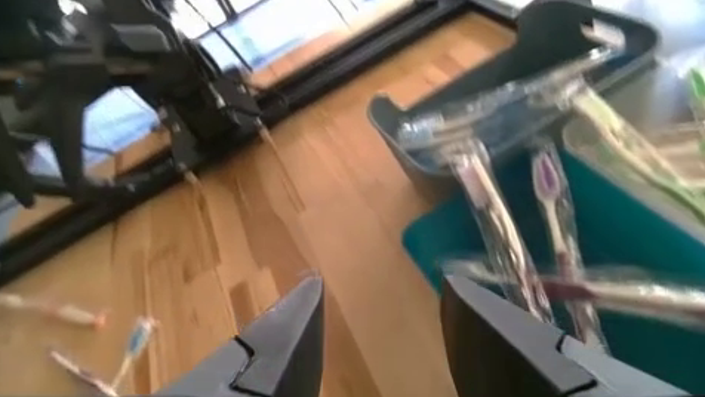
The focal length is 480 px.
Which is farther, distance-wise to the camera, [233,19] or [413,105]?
[233,19]

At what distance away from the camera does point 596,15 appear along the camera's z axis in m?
0.397

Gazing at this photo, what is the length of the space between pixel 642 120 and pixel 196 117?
1.531ft

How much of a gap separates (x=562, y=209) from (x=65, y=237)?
1.910 ft

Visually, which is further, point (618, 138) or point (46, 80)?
point (618, 138)

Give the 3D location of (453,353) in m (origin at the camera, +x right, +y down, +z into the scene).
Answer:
(0.020, 0.031, 0.096)

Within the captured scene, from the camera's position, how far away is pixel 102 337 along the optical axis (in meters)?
0.465

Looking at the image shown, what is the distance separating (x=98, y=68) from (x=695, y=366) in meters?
0.366

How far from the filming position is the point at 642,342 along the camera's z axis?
26.3 centimetres

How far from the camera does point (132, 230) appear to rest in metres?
0.577

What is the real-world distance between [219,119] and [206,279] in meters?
0.219

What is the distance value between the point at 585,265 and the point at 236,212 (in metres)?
0.357

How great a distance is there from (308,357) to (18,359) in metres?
0.552

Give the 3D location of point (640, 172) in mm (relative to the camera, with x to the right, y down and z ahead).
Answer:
(173, -16, 290)

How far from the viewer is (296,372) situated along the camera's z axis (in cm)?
7.0

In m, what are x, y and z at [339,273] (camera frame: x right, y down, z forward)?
(-0.011, 0.064, 0.410)

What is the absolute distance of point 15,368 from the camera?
1.574 ft

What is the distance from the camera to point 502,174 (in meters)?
0.323

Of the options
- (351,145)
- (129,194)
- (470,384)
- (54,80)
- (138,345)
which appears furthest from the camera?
(129,194)

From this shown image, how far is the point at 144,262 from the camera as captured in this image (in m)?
0.521

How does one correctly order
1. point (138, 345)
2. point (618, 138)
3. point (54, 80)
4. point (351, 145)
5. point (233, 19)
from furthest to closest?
1. point (233, 19)
2. point (351, 145)
3. point (138, 345)
4. point (618, 138)
5. point (54, 80)

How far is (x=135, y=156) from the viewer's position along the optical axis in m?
0.704

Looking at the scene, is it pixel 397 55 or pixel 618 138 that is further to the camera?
pixel 397 55
